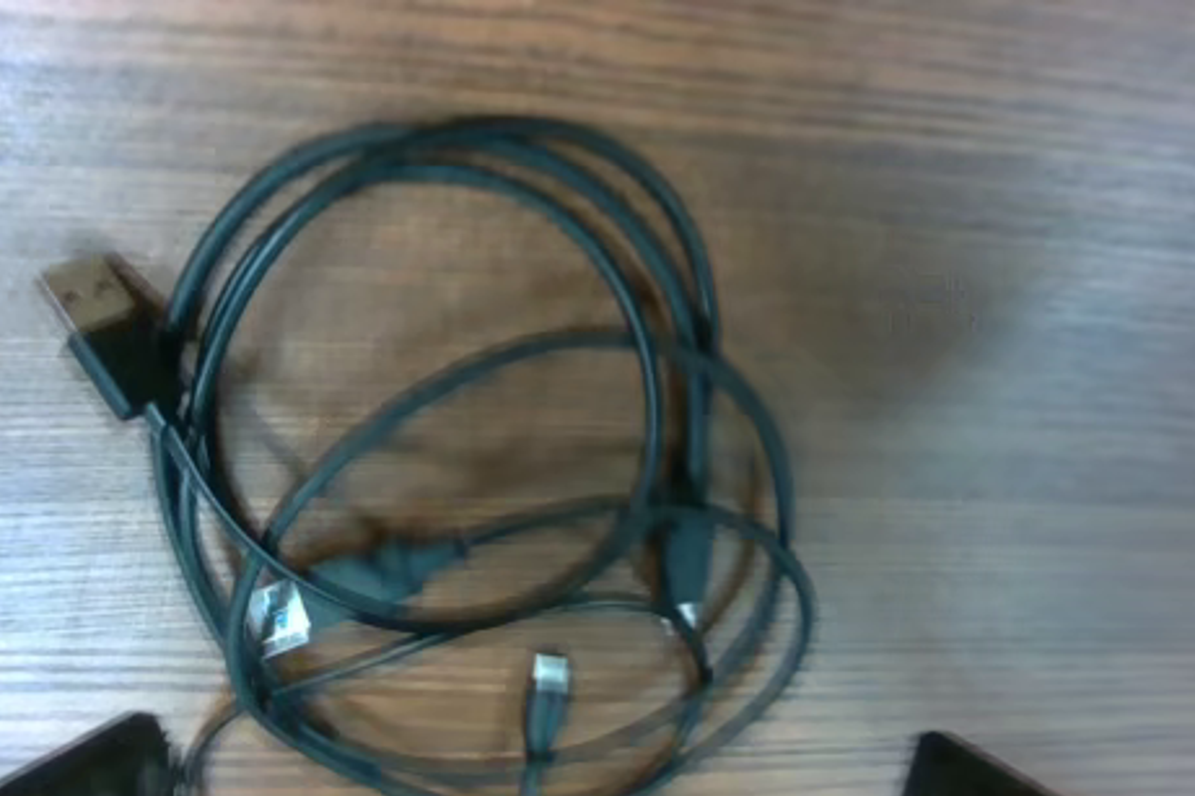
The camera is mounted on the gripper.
1. The plug seen at (107, 302) less wide than 2.7 centimeters?
yep
2. how big is the plug seen at (107, 302) lengthwise
Answer in cm. Round it.
~3 centimeters
3. Looking at this photo, what's the depth of the plug seen at (107, 302)? Answer in cm. Round it.
~15 centimeters
